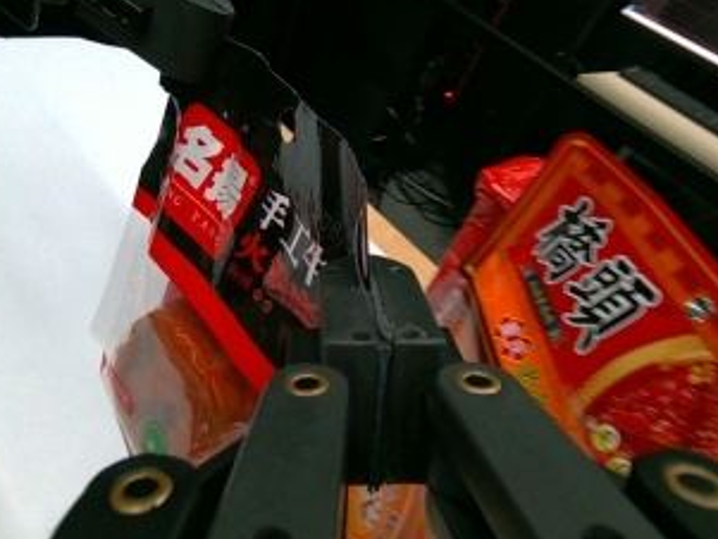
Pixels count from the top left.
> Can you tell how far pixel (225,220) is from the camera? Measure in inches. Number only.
5.6
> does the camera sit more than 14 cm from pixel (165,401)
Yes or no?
Yes
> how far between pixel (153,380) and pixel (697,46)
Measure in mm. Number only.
1610
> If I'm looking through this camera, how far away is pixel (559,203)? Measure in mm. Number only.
230
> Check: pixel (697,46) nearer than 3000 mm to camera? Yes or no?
Yes
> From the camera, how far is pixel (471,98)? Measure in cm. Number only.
202.1
